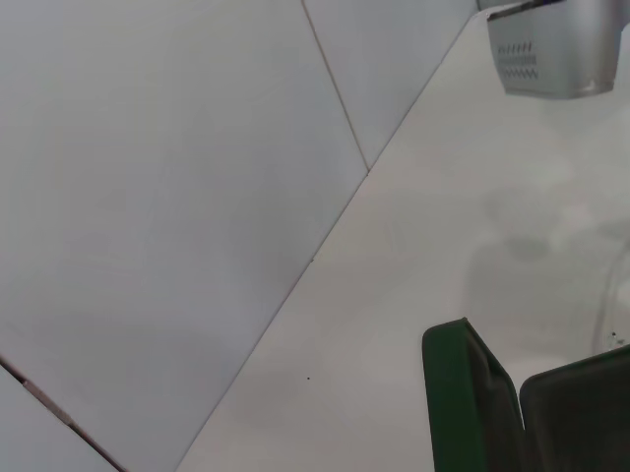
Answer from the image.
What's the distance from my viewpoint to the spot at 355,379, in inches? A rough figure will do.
18 inches

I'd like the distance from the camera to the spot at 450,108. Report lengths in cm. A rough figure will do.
70 centimeters

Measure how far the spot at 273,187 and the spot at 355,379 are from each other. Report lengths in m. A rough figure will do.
0.18 meters

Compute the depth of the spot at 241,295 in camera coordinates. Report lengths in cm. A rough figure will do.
51 centimeters

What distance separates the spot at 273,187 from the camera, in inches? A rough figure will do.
21 inches

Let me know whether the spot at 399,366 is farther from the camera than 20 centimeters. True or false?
true

